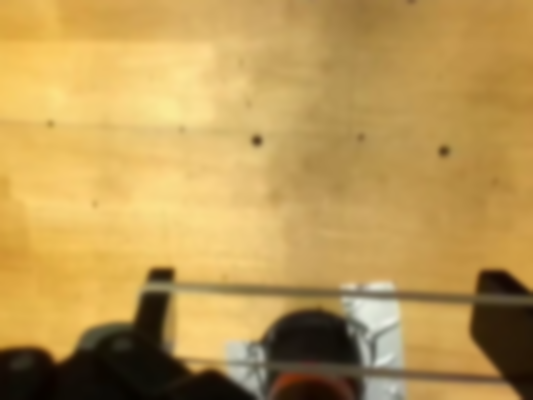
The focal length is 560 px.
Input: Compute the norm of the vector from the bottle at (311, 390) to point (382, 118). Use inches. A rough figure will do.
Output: Approx. 9 inches.
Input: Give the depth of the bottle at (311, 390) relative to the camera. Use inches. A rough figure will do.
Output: Approx. 17 inches.
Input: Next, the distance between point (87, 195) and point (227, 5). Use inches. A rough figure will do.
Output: Approx. 9 inches.
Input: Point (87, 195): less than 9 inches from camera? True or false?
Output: False.
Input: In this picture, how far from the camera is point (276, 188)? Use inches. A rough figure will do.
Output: Approx. 20 inches.
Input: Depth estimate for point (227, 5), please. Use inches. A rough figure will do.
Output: Approx. 19 inches.
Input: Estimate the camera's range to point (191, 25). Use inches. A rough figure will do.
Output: Approx. 19 inches.
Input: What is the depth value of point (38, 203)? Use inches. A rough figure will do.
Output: Approx. 21 inches.
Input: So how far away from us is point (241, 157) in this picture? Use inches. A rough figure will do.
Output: Approx. 20 inches.
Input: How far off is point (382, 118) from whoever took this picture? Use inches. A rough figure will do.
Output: Approx. 19 inches.
